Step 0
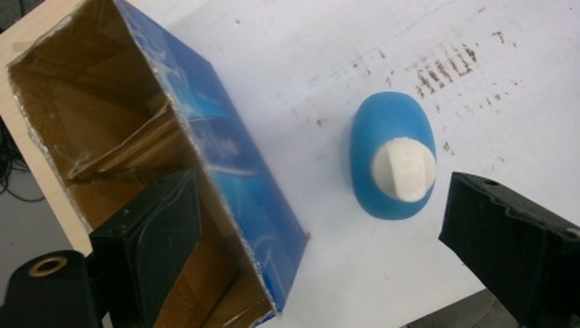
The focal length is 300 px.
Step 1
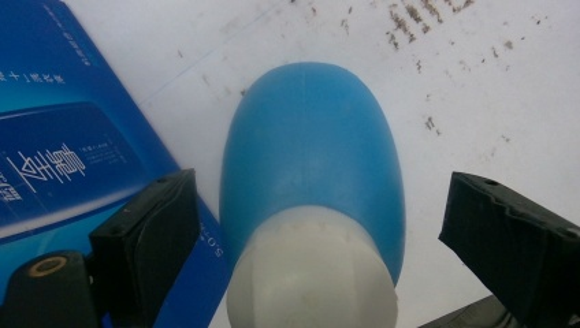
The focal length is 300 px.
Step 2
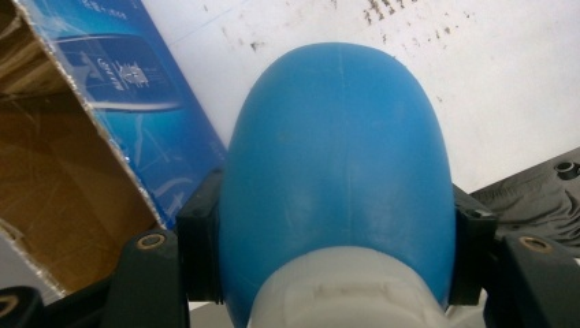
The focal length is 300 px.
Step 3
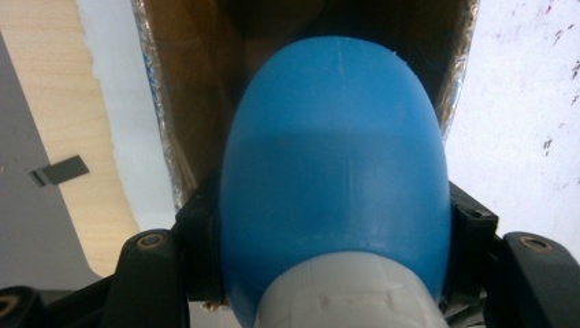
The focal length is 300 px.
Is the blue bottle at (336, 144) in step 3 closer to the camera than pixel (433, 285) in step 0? yep
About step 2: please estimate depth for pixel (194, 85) roughly 31.3 centimetres
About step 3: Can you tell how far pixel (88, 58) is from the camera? roughly 26.3 centimetres
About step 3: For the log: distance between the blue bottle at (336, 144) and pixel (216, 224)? roughly 3.7 centimetres
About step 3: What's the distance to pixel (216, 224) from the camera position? roughly 7.7 centimetres
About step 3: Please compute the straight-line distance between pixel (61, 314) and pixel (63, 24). roughly 28.6 centimetres
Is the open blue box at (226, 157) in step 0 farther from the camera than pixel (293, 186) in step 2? yep
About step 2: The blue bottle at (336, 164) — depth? roughly 6.9 centimetres
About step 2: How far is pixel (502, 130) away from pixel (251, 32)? roughly 29.3 centimetres
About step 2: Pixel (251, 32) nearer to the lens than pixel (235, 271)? nope
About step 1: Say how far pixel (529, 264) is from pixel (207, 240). roughly 20.2 centimetres
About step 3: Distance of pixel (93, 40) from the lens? roughly 24.8 centimetres
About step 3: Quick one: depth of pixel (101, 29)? roughly 24.6 centimetres
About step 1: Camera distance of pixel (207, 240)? roughly 22.6 centimetres
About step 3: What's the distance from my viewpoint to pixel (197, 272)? roughly 7.6 centimetres
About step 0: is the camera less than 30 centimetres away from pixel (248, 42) nope
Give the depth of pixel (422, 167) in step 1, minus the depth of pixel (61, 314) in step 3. 17.5 centimetres
